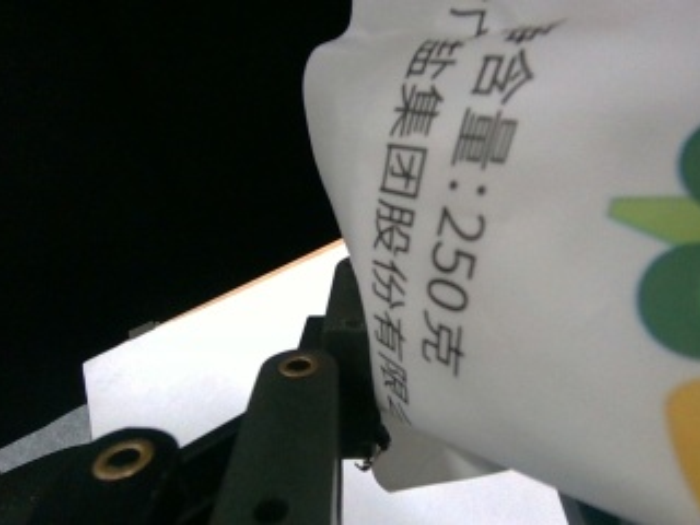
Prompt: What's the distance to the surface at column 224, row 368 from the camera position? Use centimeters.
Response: roughly 31.7 cm

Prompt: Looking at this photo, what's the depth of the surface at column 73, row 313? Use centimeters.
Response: roughly 73.0 cm

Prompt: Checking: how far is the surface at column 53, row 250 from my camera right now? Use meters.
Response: roughly 0.671 m

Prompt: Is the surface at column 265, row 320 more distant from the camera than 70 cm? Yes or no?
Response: no

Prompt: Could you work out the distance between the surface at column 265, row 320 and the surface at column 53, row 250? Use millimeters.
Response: roughly 468 mm

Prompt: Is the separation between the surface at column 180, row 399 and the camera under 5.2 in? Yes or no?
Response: no

